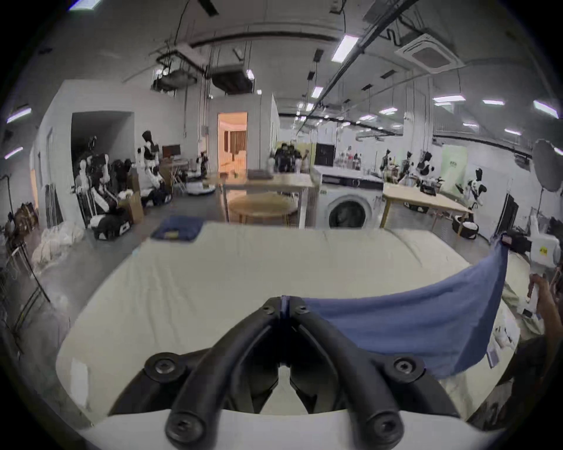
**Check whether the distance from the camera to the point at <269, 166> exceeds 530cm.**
no

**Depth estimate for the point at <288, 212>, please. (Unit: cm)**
156.8

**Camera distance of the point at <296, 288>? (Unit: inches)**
21.7

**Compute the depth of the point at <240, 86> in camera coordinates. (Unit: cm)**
404.4

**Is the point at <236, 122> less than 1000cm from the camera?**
yes

